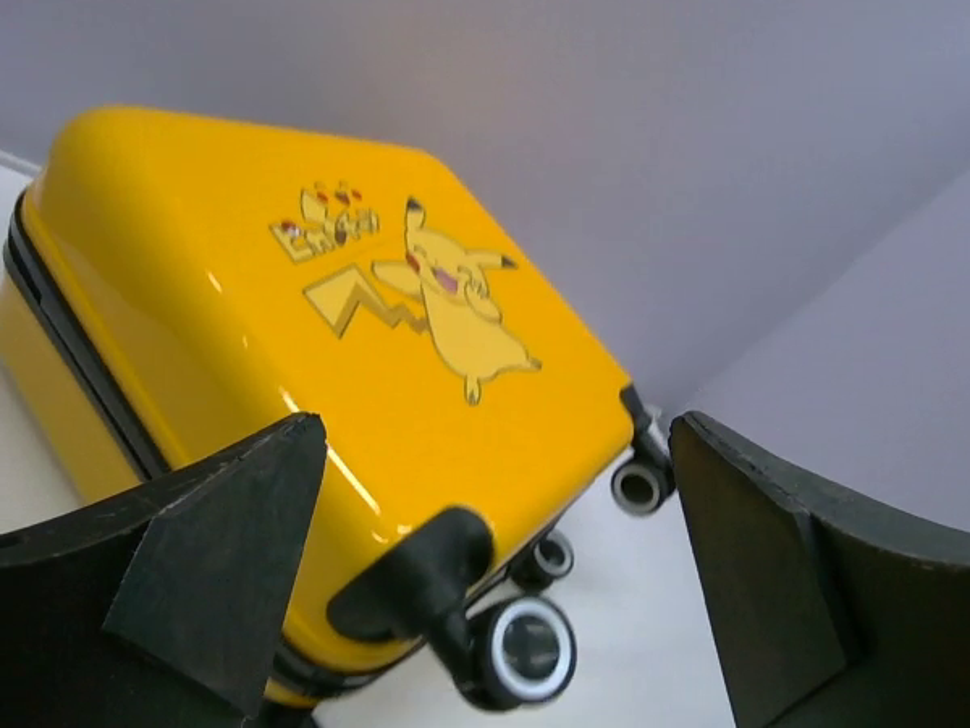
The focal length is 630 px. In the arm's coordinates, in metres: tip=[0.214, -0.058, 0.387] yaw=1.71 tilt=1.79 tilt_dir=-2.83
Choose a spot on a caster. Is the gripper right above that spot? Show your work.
Caster: pixel (526, 654)
Spot straight below the gripper: (231, 688)
Offset right in the image ≈ 0.132 m
Offset up in the image ≈ 0.058 m
Image right, in the arm's axes = (cos(yaw), sin(yaw)) = (cos(1.71), sin(1.71)) = (-0.139, 0.990)
Image up, in the arm's axes = (-sin(yaw), cos(yaw)) = (-0.990, -0.139)
Move = offset right * image right + offset up * image up = 0.132 * (-0.139, 0.990) + 0.058 * (-0.990, -0.139) = (-0.076, 0.123) m
New position = tip + move = (0.214, -0.058) + (-0.076, 0.123) = (0.138, 0.065) m
Length of the move = sqrt((-0.076)^2 + 0.123^2) = 0.145 m
Lined up (within 0.02 m)? 0.145 >= 0.02, so no
